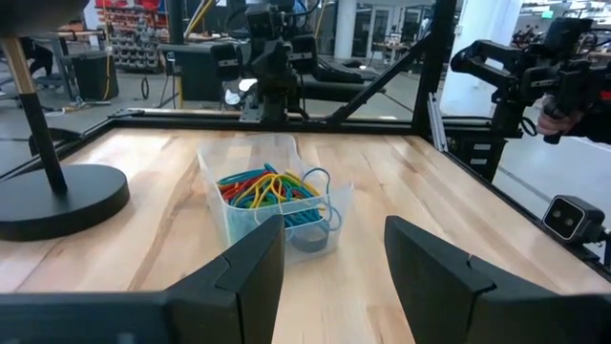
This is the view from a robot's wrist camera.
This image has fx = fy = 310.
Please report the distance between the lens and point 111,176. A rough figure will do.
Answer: About 376 millimetres.
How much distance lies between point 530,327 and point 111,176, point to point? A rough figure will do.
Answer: Approximately 430 millimetres.
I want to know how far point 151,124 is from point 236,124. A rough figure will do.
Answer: I'd say 164 millimetres.
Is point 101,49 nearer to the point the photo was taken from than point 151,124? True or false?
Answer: False.
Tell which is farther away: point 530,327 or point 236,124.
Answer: Point 236,124.
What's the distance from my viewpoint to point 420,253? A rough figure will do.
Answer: Approximately 79 millimetres.
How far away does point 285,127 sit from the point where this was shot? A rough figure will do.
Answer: 658 millimetres, roughly.
